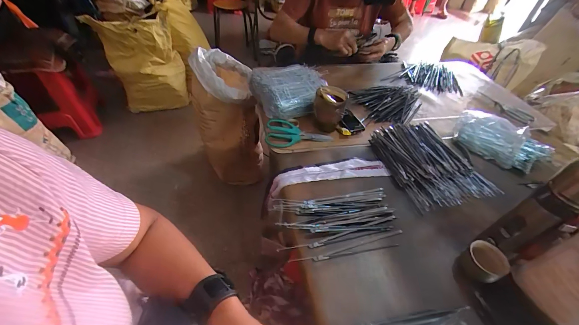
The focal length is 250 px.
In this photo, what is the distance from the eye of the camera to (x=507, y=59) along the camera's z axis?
133.5 cm

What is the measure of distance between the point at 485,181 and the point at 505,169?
109 millimetres

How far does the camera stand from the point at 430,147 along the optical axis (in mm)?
665

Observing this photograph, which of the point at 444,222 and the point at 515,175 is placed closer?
the point at 444,222

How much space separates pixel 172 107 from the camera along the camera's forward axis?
1.604 m

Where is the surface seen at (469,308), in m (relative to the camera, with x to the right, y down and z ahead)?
(0.300, 0.243, 0.424)

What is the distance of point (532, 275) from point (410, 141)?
363mm

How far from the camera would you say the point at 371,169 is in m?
0.634

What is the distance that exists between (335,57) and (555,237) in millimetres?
970

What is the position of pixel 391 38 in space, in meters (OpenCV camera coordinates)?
(0.409, -0.495, 1.017)

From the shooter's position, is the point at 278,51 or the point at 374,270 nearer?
the point at 374,270

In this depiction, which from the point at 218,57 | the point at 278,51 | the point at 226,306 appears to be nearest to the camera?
the point at 226,306

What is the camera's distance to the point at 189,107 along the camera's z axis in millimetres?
1610

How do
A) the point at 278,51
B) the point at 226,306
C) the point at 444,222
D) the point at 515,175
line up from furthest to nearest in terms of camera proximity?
the point at 278,51, the point at 515,175, the point at 444,222, the point at 226,306

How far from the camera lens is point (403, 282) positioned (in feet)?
1.466

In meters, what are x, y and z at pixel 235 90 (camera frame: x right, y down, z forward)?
(-0.215, -0.290, 1.015)

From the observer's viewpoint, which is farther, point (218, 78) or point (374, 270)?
point (218, 78)

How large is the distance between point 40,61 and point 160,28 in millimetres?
529

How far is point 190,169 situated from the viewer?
1.382m

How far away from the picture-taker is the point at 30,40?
1124 millimetres

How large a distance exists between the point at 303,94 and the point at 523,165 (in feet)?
1.983

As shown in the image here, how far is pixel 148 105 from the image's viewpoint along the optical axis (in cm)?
157.4

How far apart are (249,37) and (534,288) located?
2.170m
